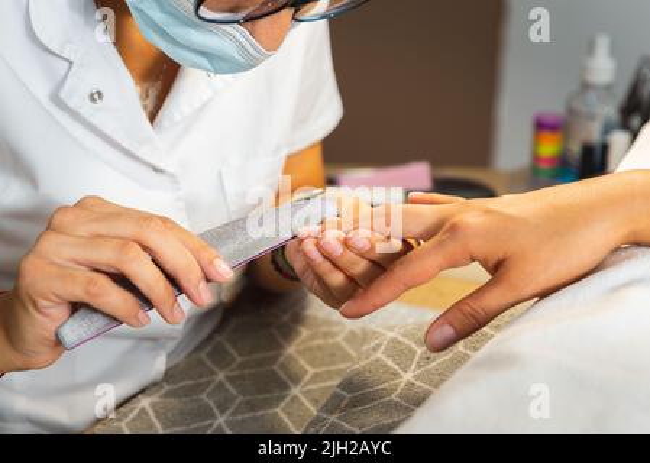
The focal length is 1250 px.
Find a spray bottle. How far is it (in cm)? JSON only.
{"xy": [592, 104], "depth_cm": 122.7}
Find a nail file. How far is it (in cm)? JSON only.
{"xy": [228, 246], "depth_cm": 70.8}
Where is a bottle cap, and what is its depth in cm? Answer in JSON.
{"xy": [600, 62], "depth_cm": 118.0}
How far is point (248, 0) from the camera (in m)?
0.79
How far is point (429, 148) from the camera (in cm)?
149.5
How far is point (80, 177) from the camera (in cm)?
84.4
